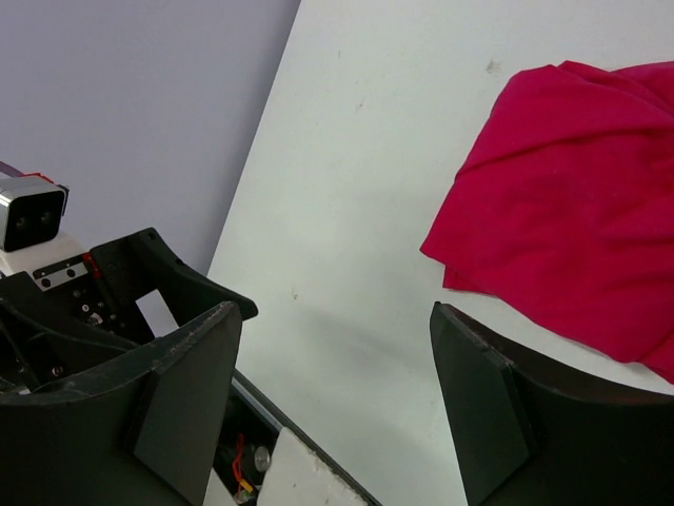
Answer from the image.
more remote of the point at (301,387) and the point at (191,199): The point at (191,199)
lens-to-point at (47,322) distance: 22 centimeters
the point at (417,73) depth (from camera): 50 centimeters
the point at (259,341) distance from viewpoint: 59 centimeters
depth of the point at (304,164): 63 centimeters
